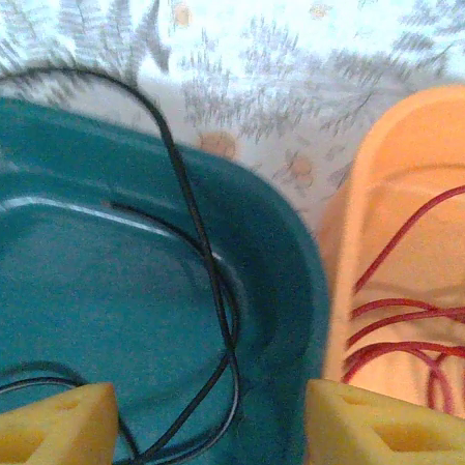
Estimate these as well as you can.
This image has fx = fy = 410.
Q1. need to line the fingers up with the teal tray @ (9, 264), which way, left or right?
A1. From what I can see, left.

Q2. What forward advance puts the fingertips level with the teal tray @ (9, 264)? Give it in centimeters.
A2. Around 9.2 cm forward.

